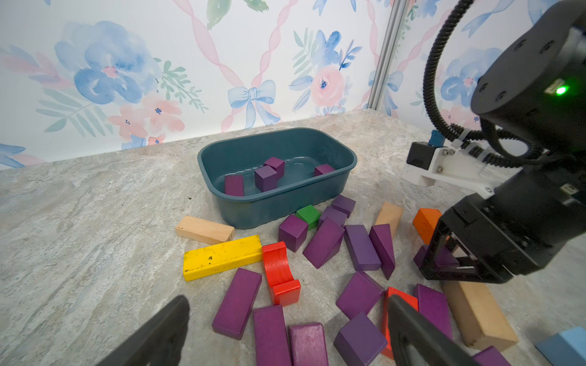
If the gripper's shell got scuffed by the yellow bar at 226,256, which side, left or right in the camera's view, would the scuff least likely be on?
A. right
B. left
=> A
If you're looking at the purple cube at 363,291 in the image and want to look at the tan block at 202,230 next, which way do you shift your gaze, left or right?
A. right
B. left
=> B
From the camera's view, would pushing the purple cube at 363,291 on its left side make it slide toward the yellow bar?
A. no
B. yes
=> A
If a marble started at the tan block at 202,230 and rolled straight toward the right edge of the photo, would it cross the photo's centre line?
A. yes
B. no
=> A
